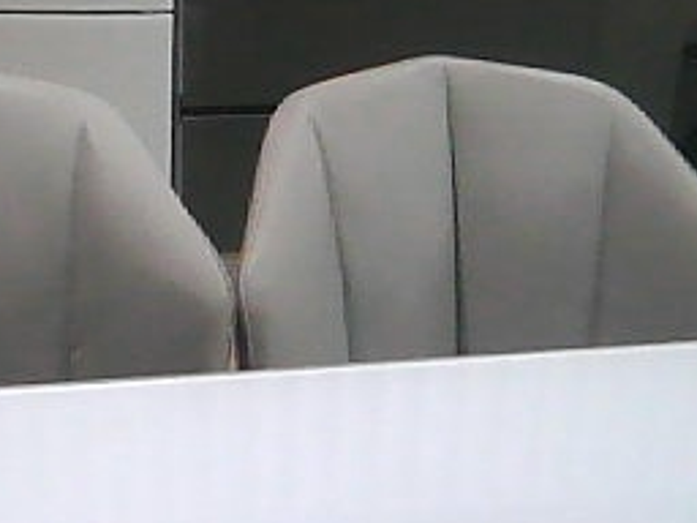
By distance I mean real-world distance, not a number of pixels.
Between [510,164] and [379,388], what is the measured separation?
43.0 centimetres

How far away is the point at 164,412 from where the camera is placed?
0.85 m

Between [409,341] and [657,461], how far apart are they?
0.45 metres

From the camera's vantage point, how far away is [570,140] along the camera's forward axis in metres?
1.29

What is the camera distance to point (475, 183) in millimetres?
1285

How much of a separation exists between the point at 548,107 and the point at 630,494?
0.59 m

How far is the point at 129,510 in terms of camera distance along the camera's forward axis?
72.1cm

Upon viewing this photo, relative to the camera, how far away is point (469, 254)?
1286 mm

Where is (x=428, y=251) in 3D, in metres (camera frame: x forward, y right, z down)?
(1.270, 0.074, -0.008)

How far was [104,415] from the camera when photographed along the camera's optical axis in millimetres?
845

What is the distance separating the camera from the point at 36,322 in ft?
3.71

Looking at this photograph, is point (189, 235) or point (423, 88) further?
point (423, 88)

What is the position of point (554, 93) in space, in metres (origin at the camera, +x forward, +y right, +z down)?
(1.309, 0.190, -0.156)

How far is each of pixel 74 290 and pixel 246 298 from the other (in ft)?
0.49

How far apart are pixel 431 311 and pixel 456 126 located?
17.6cm

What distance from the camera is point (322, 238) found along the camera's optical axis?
1.20 metres

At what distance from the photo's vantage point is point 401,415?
0.87m

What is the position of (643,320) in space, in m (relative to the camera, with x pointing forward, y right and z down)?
(1.255, 0.264, 0.055)

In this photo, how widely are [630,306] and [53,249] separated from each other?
1.725 ft
